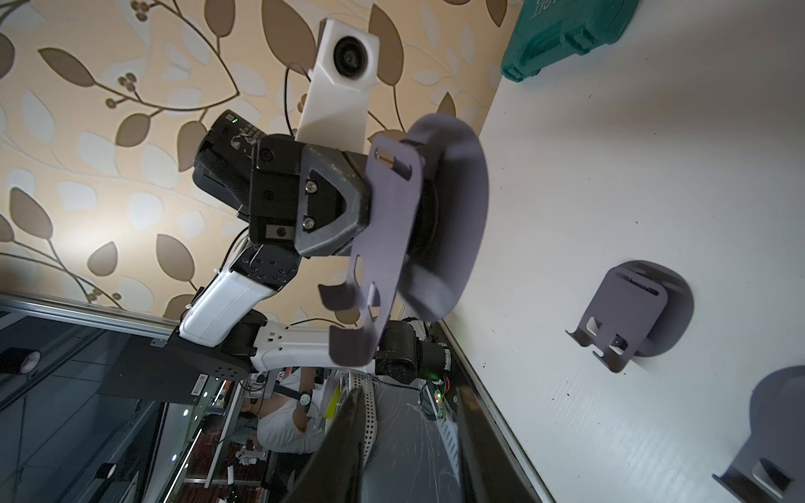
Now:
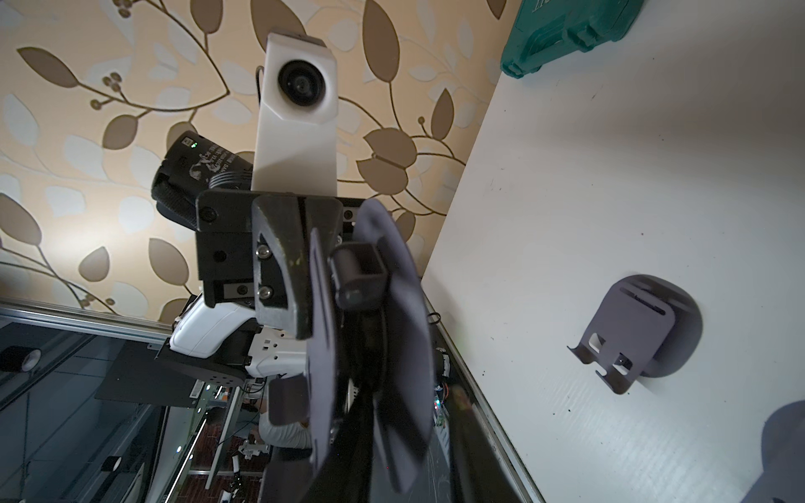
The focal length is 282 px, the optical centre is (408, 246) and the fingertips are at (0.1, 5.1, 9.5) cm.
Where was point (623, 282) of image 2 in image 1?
[619, 268]
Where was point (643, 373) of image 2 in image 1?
[637, 353]
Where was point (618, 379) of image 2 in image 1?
[614, 359]
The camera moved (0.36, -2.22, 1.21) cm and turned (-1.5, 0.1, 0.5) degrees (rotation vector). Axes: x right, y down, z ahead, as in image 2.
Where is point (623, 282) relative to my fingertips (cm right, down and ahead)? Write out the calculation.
Match in image 1: (619, 268)
Lens distortion: small
Corrected for the turn = (619, 268) rotated by (1.5, -0.1, -0.5) degrees = (618, 259)
Parallax in y = 259 − 282 = -23 px
Pixels from centre = 259 − 246 = 13 px
Depth = (focal length × move down − pixels from centre × move ahead) ÷ parallax = (282 × (-2.22) − 13 × 1.21) ÷ (-23) = (-626.04 − 15.73) ÷ (-23) = -641.77 ÷ (-23) = 27.9 cm
Right of the camera ≈ 21.2 cm
Down from the camera ≈ 3.4 cm
From the fingertips = (right, down, depth) − fingertips = (21.2, 3.4, 27.9) − (0.1, 5.1, 9.5) = (21.1, -1.7, 18.4) cm
Between the fingers? no
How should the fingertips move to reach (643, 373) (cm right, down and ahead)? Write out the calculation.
Match in image 1: (637, 353)
Lens distortion: small
Corrected for the turn = (637, 353) rotated by (1.5, -0.1, -0.5) degrees = (635, 343)
Parallax in y = 343 − 373 = -30 px
Pixels from centre = 343 − 246 = 97 px
Depth = (focal length × move down − pixels from centre × move ahead) ÷ parallax = (282 × (-2.22) − 97 × 1.21) ÷ (-30) = (-626.04 − 117.37) ÷ (-30) = -743.41 ÷ (-30) = 24.8 cm
Right of the camera ≈ 20.6 cm
Down from the camera ≈ 10.5 cm
From the fingertips = (right, down, depth) − fingertips = (20.6, 10.5, 24.8) − (0.1, 5.1, 9.5) = (20.5, 5.4, 15.3) cm
Between the fingers? no
